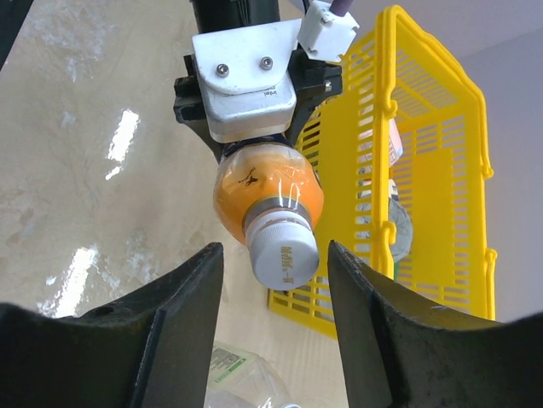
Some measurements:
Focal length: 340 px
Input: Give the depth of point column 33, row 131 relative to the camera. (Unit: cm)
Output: 37.1
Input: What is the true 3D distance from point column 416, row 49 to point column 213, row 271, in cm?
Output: 49.5
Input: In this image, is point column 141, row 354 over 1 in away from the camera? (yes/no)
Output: yes
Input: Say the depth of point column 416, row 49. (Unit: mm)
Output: 484
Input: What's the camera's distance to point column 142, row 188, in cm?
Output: 44.0
